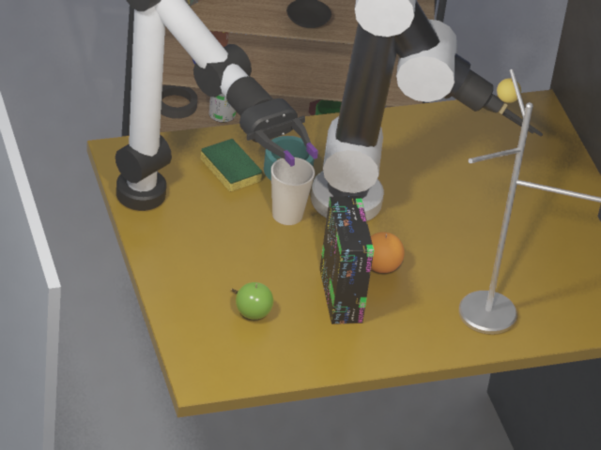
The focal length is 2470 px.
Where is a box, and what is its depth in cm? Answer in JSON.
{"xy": [346, 260], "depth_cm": 442.3}
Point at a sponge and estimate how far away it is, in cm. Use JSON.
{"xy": [231, 164], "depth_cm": 479.7}
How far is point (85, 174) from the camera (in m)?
6.16
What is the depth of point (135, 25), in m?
4.46
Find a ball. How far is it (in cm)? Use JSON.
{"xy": [507, 91], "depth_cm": 431.5}
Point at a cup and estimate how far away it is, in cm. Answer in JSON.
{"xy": [290, 189], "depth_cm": 464.7}
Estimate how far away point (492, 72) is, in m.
6.63
